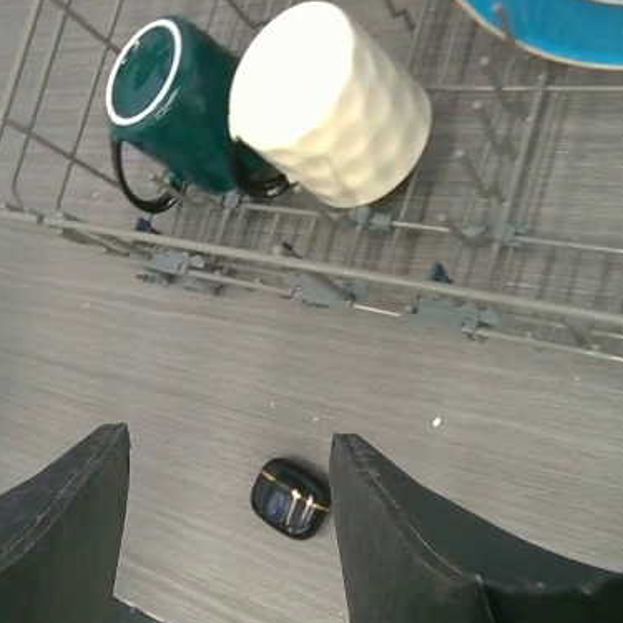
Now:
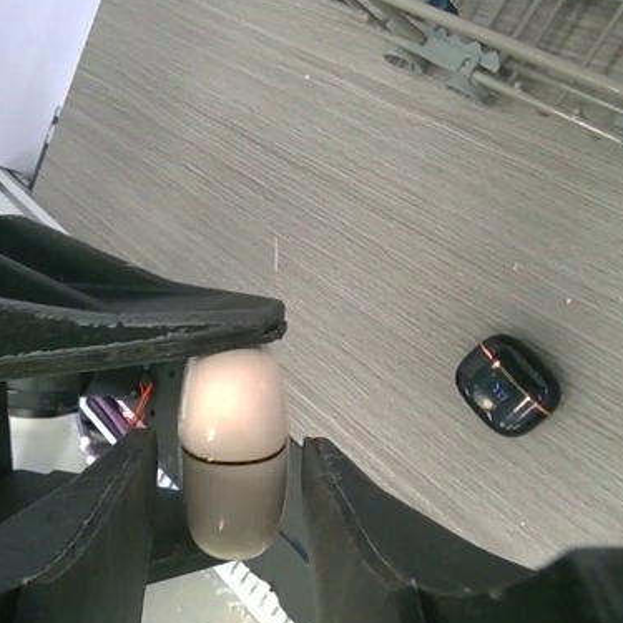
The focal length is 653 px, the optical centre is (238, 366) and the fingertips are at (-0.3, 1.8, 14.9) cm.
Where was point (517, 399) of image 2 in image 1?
[300, 506]
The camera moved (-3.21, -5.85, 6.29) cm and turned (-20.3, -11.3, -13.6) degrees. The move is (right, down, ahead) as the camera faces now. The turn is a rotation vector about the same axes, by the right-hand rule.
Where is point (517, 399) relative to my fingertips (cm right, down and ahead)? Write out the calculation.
In image 1: (300, 506)
Lens distortion: small
Without the rotation = (300, 506) rotated by (20.3, 11.3, 13.6) degrees = (424, 301)
Disparity in y = 301 − 399 = -98 px
Pixels from centre = 301 − 366 = -65 px
Depth = (focal length × move down − pixels from centre × move ahead) / disparity = (653 × (-5.85) − (-65) × 6.29) / (-98) = (-3820.05 − (-408.85)) / (-98) = -3411.2 / (-98) = 34.8 cm
Right of the camera = (x − centre x) × depth / focal length = (517 − 238) × 34.8 / 653 = 14.9 cm
Down from the camera = (y − centre y) × depth / focal length = (399 − 366) × 34.8 / 653 = 1.8 cm
From the fingertips = (right, down, depth) − fingertips = (14.9, 1.8, 34.8) − (-0.3, 1.8, 14.9) = (15.2, 0.0, 19.9) cm
If I closed now, would that point be between the fingertips? no
